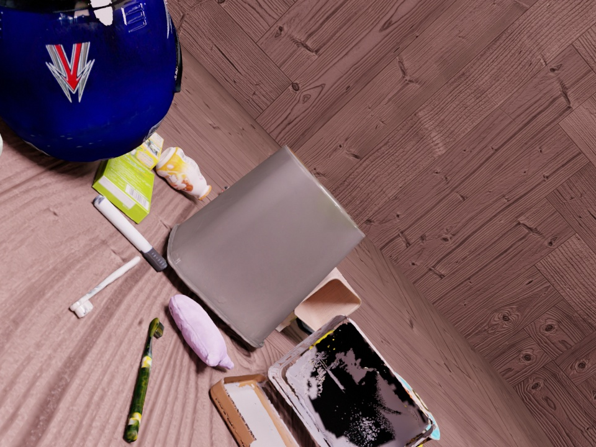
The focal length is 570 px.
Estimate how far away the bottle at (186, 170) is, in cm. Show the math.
Edge pixels: (161, 154), (208, 194)
True size parallel to the image plane ≈ 11.4 cm
Size in pixels = √((208 − 161)² + (194 − 154)²) = 62 px
Distance from the camera = focal length × true size ÷ size in pixels = 570 × 11.4 ÷ 62 = 104.8 cm
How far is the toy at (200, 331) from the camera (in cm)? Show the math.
Edge pixels: (174, 295), (227, 369)
True size parallel to the image plane ≈ 10.9 cm
Size in pixels = √((227 − 174)² + (369 − 295)²) = 91 px
Distance from the camera = focal length × true size ÷ size in pixels = 570 × 10.9 ÷ 91 = 68.3 cm
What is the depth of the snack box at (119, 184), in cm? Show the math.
Edge pixels: (98, 169), (149, 212)
True size parallel to the image plane ≈ 10.1 cm
Size in pixels = √((149 − 98)² + (212 − 169)²) = 67 px
Distance from the camera = focal length × true size ÷ size in pixels = 570 × 10.1 ÷ 67 = 85.9 cm
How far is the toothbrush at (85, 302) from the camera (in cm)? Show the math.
Edge pixels: (71, 311), (140, 257)
True size parallel to the image plane ≈ 9.7 cm
Size in pixels = √((140 − 71)² + (311 − 257)²) = 88 px
Distance from the camera = focal length × true size ÷ size in pixels = 570 × 9.7 ÷ 88 = 62.8 cm
